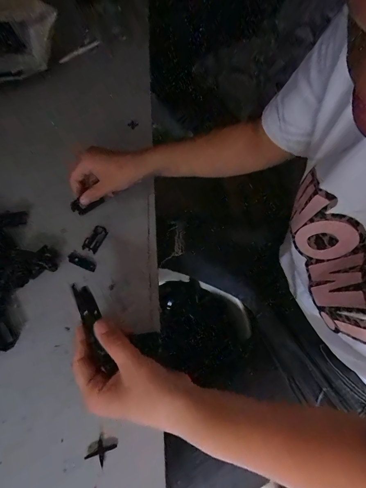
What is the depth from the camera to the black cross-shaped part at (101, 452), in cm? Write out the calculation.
Edge pixels: (103, 433), (84, 460)
Actual size across the view ≈ 3.0 cm
Size in the image = √((103 - 84)² + (460 - 433)²) = 33 px
Focal length ≈ 250 px
Depth = focal length × actual size / size in the image = 250 × 3.0 / 33 = 22.7 cm
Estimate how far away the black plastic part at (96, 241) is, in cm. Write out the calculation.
Edge pixels: (103, 226), (87, 250)
Actual size across the view ≈ 4.1 cm
Size in the image = √((103 - 87)² + (250 - 226)²) = 29 px
Depth = focal length × actual size / size in the image = 250 × 4.1 / 29 = 35.3 cm
